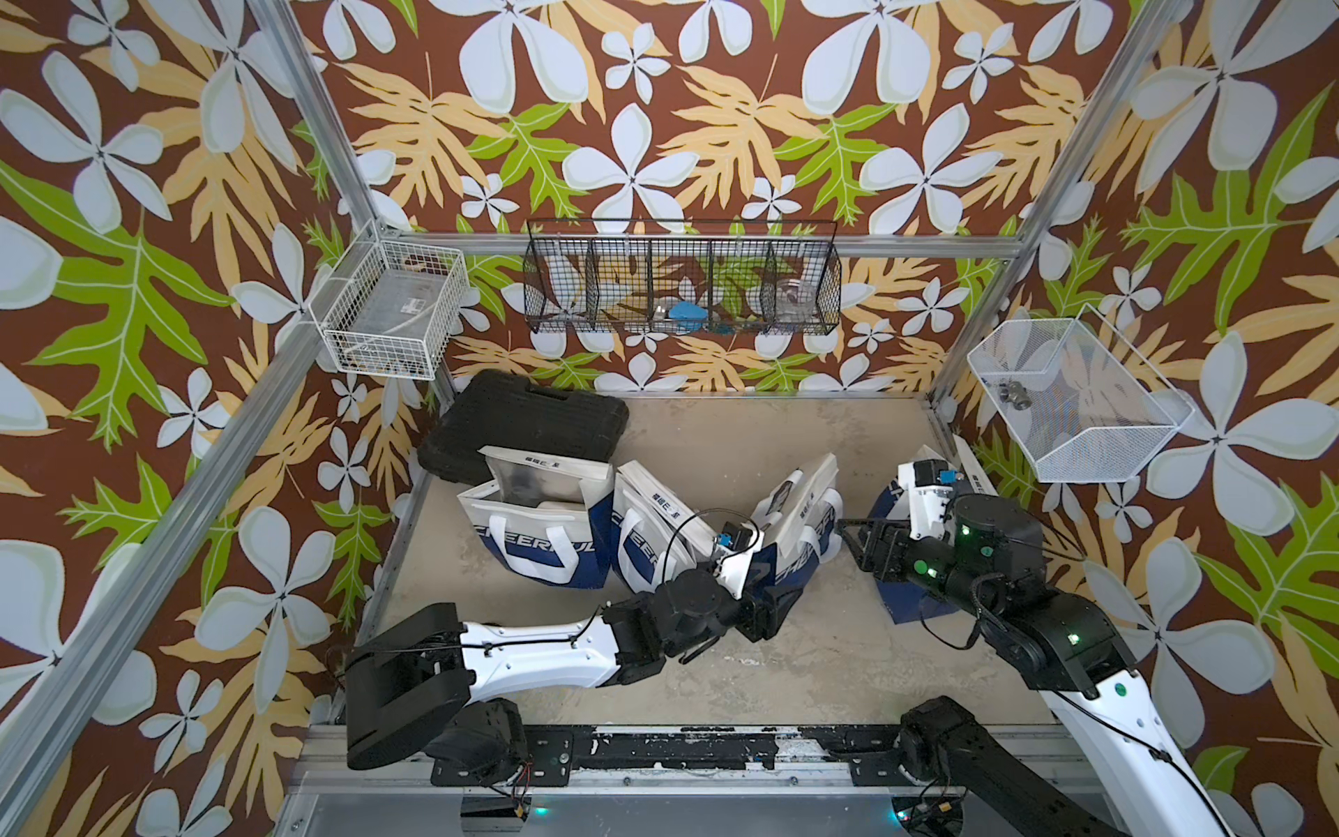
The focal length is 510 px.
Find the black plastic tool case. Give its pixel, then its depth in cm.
(495, 411), 112.2 cm
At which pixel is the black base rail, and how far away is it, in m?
(816, 755), 0.773 m
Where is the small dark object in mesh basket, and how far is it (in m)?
(1014, 392), 0.864 m
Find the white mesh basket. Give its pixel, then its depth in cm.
(1078, 404), 83.5 cm
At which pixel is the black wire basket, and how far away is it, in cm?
(621, 277), 99.6 cm
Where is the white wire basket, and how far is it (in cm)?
(389, 307), 86.4 cm
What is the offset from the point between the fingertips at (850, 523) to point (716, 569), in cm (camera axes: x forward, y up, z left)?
-2.5, -5.5, 18.1
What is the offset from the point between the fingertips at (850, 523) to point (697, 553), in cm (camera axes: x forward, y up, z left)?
-0.8, -3.8, 20.5
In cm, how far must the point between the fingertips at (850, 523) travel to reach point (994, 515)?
21.3
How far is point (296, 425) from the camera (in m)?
0.750
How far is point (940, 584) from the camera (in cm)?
55.2
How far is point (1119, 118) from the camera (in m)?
0.770
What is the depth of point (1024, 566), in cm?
46.8
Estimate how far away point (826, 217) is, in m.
0.926
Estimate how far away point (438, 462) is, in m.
1.026
